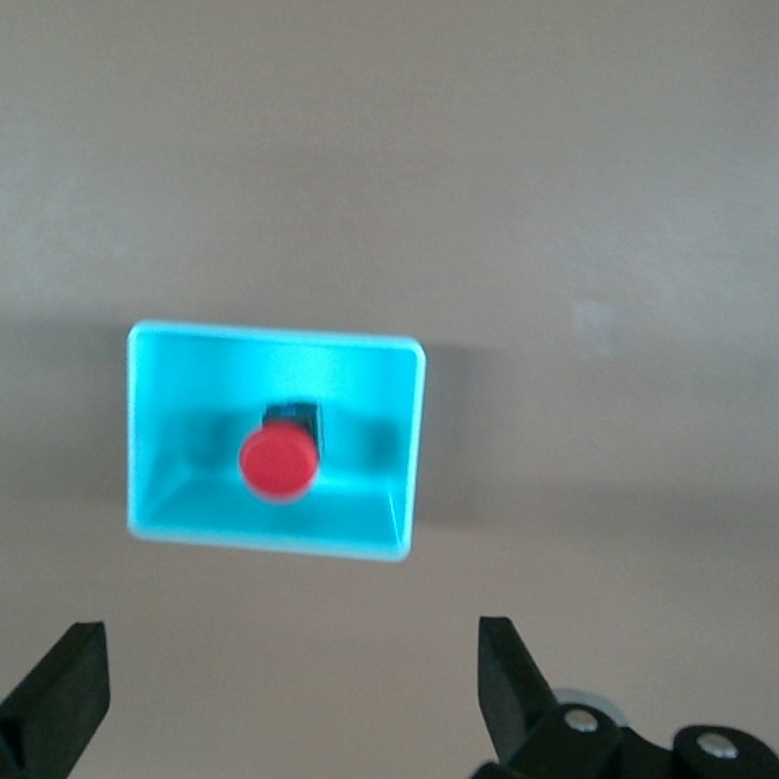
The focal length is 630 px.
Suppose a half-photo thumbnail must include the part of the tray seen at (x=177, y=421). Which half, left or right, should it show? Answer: Left
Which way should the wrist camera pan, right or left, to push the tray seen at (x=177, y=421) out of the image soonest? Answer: Right
